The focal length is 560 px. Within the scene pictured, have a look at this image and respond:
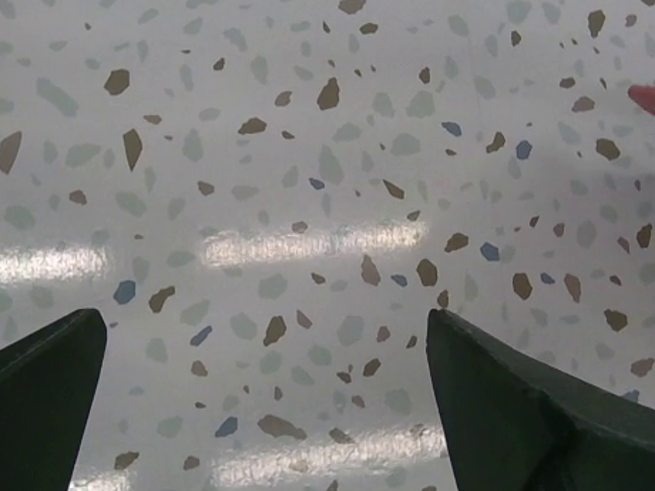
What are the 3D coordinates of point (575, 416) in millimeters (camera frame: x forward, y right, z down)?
(80, 35, 24)

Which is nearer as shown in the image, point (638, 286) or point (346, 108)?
point (346, 108)

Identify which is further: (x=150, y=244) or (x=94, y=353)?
(x=150, y=244)

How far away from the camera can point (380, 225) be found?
378mm

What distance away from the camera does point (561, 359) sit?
0.40 meters

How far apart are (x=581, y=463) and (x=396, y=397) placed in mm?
301

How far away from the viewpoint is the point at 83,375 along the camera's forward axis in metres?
0.13

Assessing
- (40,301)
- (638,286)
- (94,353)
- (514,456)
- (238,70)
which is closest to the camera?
(514,456)

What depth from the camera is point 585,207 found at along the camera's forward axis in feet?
1.37

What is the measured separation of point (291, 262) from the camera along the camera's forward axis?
0.36 metres

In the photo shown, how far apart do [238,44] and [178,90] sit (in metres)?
0.05

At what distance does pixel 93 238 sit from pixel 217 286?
0.08 m

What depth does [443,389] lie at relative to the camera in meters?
0.14

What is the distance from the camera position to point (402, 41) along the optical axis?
398mm

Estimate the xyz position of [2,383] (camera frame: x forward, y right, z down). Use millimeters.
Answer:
(92, -56, 24)

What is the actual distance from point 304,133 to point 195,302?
133 mm

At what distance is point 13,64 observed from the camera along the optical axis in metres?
0.33

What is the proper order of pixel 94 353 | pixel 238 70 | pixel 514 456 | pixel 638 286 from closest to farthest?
pixel 514 456 < pixel 94 353 < pixel 238 70 < pixel 638 286

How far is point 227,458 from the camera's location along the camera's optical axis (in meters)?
0.34

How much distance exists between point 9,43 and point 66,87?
4.5cm

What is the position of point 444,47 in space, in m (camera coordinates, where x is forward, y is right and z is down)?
(0.405, 0.085, -0.144)

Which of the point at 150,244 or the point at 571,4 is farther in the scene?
the point at 571,4

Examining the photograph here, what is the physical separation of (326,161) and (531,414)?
0.980ft
